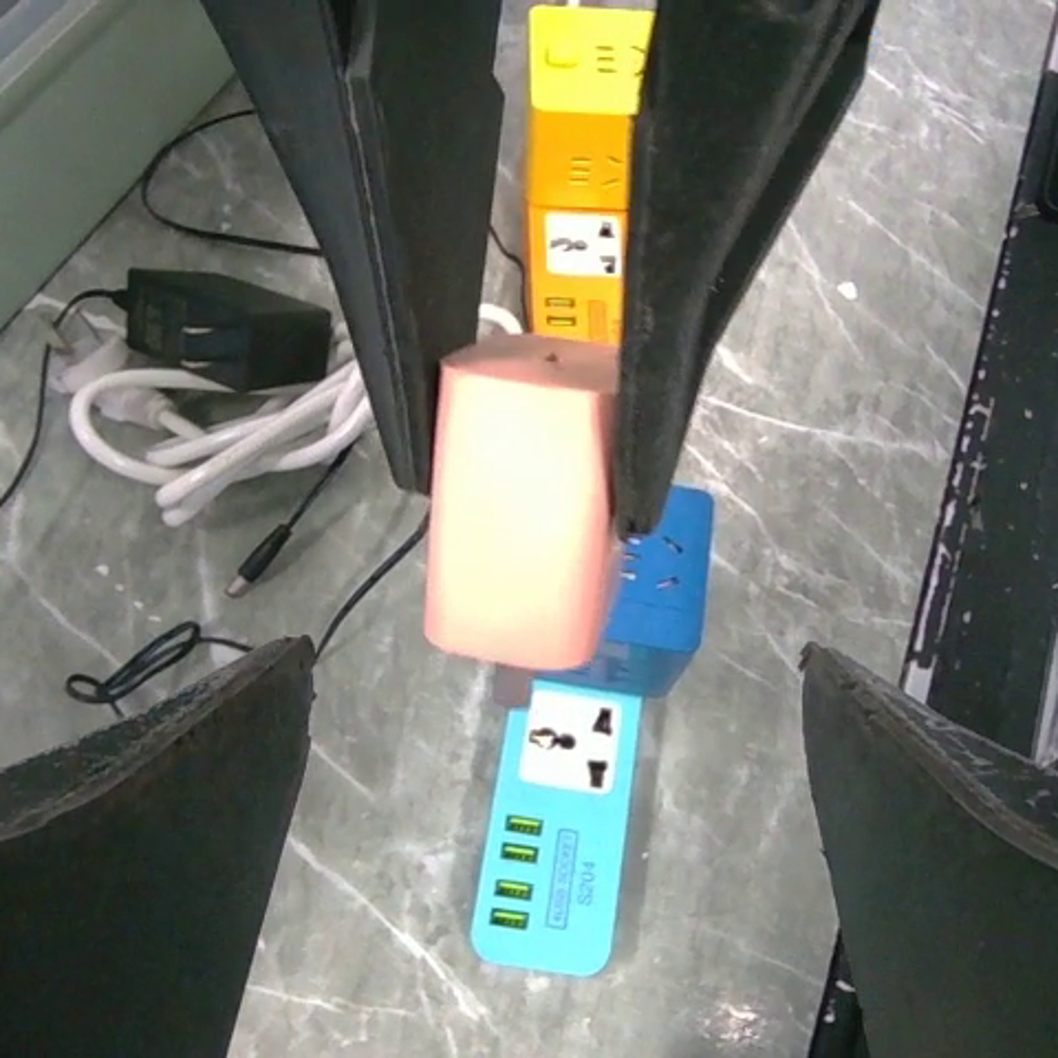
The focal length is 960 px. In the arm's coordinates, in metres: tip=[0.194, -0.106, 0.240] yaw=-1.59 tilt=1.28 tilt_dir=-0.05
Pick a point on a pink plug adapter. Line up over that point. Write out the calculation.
Pink plug adapter: pixel (525, 549)
Spot straight below the gripper: (558, 646)
Error right in the picture ≈ -0.006 m
Error up in the picture ≈ 0.008 m
Picture right, in the arm's axes = (cos(yaw), sin(yaw)) = (cos(-1.59), sin(-1.59)) = (-0.019, -1.000)
Picture up, in the arm's axes = (-sin(yaw), cos(yaw)) = (1.000, -0.019)
Move = error right · picture right + error up · picture up = -0.006 · (-0.019, -1.000) + 0.008 · (1.000, -0.019) = (0.008, 0.006) m
New position = tip + move = (0.194, -0.106) + (0.008, 0.006) = (0.202, -0.100) m
Distance to move = √(0.008² + 0.006²) = 0.010 m
Lined up before the move (within 0.02 m)? 0.010 < 0.02, so yes
